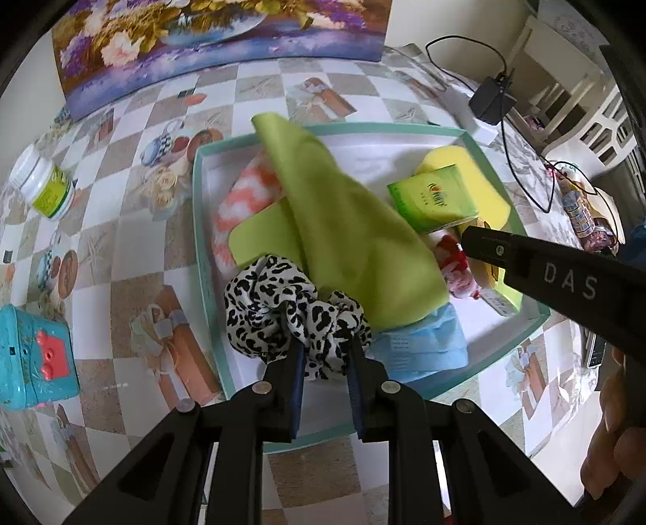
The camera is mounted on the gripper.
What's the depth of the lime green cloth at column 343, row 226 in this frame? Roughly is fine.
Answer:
14 centimetres
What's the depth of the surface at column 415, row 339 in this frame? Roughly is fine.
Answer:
14 centimetres
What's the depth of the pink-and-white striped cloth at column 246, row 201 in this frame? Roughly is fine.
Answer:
13 centimetres
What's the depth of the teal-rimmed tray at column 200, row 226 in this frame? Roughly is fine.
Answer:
16 centimetres
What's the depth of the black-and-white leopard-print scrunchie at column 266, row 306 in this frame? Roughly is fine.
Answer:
12 centimetres
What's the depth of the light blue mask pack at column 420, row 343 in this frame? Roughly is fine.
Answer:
14 centimetres
